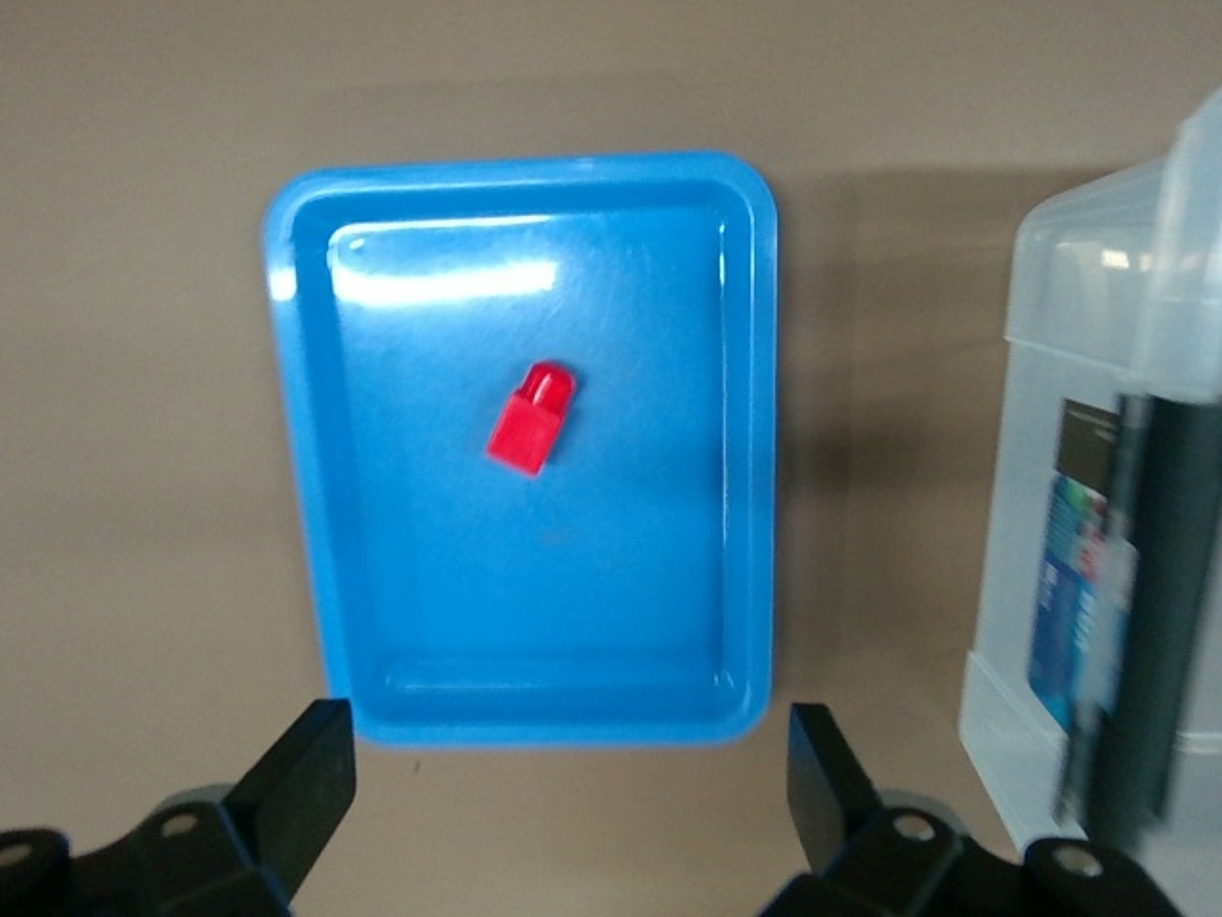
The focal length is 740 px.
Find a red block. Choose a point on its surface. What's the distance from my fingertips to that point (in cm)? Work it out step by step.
Where the fingertips would meet: at (570, 746), depth ≈ 16.4 cm
Red block: at (535, 419), depth ≈ 39.8 cm
Ahead = object depth − fingertip depth = 39.8 − 16.4 = 23.4 cm
Right of the fingertips ≈ -3.3 cm
Down from the fingertips ≈ -8.8 cm
Straight-line distance = √(ahead² + right² + down²) = √(23.4² + (-3.3)² + (-8.8)²) = 25.2 cm
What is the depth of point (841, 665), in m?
0.46
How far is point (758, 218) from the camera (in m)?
0.37
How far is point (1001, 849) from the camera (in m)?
0.49
